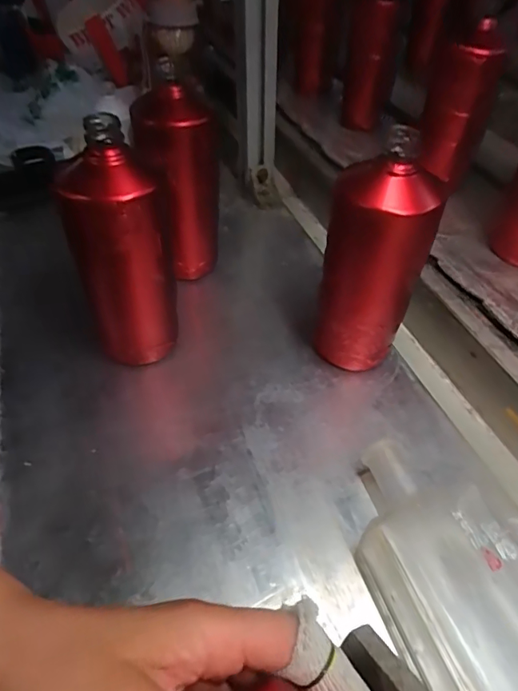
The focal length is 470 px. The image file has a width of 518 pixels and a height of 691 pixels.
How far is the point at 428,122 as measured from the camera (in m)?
0.60

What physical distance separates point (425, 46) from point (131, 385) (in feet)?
3.88

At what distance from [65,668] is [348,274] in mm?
316

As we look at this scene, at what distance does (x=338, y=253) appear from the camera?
0.40m

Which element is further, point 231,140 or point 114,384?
point 231,140

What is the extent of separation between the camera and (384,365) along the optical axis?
464 millimetres

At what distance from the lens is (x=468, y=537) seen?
30.8cm

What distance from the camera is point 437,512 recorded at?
0.32 m

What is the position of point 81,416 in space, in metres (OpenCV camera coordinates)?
(-0.158, 0.063, 0.417)

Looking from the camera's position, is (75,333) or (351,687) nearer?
(351,687)

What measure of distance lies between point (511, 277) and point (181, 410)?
0.40 m

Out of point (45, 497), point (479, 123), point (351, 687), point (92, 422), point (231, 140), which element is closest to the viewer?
point (351, 687)

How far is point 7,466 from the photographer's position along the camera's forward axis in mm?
377

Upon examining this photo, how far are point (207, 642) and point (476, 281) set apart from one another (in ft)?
1.49

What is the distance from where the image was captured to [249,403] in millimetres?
431

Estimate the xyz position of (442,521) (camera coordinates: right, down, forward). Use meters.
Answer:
(0.123, 0.118, 0.315)

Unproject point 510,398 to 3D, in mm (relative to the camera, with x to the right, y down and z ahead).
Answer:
(221, 47, 413)

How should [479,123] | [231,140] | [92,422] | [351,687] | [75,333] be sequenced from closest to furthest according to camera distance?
[351,687] < [92,422] < [75,333] < [479,123] < [231,140]

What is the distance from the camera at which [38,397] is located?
1.400ft

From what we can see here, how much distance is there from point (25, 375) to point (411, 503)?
14.24 inches

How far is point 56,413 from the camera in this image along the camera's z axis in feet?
1.37

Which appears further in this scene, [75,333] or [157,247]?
[75,333]

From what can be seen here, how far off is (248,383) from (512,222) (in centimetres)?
36.8
